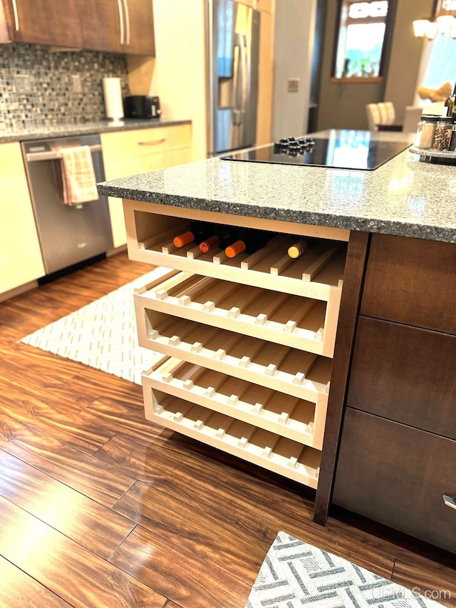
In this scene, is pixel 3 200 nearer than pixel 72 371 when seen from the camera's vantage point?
No

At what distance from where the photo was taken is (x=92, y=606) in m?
0.97

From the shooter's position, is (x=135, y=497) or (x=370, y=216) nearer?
(x=370, y=216)

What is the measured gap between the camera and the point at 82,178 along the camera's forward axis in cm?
252

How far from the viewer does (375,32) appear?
6086 millimetres

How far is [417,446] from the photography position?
0.95m

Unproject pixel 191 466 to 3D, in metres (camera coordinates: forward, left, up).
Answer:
(1.35, 0.12, -0.52)

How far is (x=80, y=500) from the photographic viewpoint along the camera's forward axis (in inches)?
48.6

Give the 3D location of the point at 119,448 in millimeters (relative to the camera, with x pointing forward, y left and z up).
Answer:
(1424, 366, -487)

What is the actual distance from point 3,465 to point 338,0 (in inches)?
280

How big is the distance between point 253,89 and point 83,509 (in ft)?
12.1

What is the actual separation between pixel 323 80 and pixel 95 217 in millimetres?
5339

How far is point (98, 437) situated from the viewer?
1.47 m

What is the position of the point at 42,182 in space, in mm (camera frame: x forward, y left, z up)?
(2408, 1057, 690)

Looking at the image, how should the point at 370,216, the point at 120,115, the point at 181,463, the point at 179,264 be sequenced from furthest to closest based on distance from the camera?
the point at 120,115 > the point at 181,463 > the point at 179,264 > the point at 370,216

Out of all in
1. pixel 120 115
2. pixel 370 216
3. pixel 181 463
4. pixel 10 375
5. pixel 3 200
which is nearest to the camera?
pixel 370 216

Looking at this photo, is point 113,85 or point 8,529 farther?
point 113,85

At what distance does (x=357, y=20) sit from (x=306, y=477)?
6918mm

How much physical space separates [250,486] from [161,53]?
3.28 meters

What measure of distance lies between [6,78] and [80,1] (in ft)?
2.23

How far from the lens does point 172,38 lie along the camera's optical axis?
322 centimetres

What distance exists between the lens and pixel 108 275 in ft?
9.14

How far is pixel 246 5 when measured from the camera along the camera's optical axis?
3.42 meters
